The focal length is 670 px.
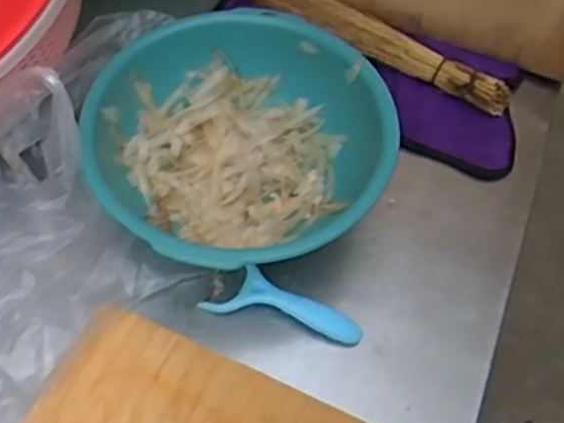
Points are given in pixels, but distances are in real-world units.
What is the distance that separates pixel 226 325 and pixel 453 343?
0.660 ft

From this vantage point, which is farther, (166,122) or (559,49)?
(559,49)

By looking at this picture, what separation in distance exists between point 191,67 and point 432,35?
0.993 ft

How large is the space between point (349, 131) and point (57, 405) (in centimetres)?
37.4

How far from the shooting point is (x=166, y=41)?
2.196ft

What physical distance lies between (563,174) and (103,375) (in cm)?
135.3

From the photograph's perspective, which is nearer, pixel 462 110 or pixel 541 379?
pixel 462 110

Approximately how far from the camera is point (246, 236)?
2.038ft

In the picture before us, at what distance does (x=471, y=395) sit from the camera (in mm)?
586

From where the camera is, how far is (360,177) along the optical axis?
624 millimetres

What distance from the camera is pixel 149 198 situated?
652mm

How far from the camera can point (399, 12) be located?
0.81 m

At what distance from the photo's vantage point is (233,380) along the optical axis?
561mm

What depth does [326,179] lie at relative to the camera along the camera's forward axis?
0.68m

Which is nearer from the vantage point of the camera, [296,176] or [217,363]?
[217,363]

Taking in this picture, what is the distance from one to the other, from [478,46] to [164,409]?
0.54m

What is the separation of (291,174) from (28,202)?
26.3 centimetres

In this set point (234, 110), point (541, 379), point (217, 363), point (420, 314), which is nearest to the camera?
point (217, 363)

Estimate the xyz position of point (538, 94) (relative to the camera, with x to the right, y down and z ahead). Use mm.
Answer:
(289, -133, 789)

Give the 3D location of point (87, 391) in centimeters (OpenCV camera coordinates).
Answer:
(-16.0, 14.8, 53.7)

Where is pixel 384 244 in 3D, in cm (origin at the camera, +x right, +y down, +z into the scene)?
(10.0, 3.2, 67.3)

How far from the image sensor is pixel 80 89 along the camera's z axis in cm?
61.8

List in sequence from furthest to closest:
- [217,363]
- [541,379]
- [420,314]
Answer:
[541,379] → [420,314] → [217,363]
